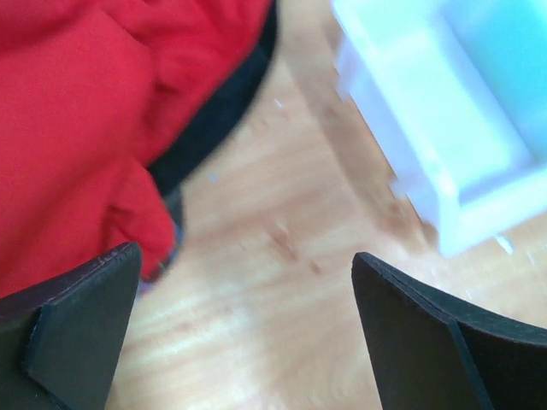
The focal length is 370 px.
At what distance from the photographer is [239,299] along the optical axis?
29.2 cm

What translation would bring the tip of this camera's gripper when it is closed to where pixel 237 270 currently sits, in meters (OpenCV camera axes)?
(-0.018, 0.032, 0.147)

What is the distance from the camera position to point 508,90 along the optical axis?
0.291 m

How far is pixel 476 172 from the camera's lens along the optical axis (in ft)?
0.985

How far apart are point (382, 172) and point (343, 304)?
11.0 cm

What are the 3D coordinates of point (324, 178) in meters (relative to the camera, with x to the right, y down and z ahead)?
(0.040, -0.021, 0.304)

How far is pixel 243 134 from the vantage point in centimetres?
31.1

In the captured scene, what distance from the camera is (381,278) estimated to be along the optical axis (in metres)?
0.117

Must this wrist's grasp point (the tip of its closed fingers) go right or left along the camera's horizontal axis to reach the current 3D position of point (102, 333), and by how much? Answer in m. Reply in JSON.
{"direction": "left", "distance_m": 0.040}

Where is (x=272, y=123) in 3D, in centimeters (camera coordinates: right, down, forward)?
(-0.2, -6.8, 31.2)

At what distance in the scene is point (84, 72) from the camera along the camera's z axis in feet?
0.766

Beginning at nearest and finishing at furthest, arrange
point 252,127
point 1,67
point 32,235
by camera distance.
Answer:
point 32,235 < point 1,67 < point 252,127

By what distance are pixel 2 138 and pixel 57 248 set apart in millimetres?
69

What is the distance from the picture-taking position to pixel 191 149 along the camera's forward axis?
299 mm

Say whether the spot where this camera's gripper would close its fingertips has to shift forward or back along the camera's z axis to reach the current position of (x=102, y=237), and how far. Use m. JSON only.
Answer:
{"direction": "forward", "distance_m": 0.083}

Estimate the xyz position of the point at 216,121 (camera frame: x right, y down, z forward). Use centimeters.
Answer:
(-4.7, -6.8, 29.9)

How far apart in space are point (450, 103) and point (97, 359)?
31.0 cm

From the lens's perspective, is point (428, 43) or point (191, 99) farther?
point (428, 43)

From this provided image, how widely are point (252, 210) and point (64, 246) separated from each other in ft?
0.466

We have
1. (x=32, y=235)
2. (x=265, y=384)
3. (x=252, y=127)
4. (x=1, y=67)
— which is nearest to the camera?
(x=32, y=235)

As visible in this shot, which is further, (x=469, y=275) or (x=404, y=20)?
(x=404, y=20)

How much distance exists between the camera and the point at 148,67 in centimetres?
26.9

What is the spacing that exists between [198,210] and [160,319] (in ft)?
0.306

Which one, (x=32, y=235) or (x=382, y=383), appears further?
(x=32, y=235)

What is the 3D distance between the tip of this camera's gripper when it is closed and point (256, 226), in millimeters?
151

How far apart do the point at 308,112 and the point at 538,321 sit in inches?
9.29

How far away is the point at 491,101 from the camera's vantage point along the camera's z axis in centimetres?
30.7
